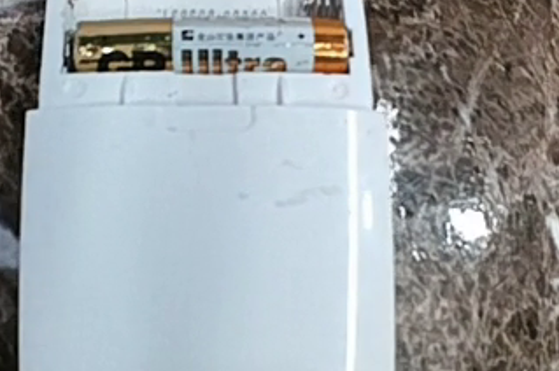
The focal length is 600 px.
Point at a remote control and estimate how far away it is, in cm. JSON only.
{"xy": [198, 345], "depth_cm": 8.0}
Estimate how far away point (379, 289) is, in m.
0.082
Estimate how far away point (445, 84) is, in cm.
11.2
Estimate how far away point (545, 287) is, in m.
0.108
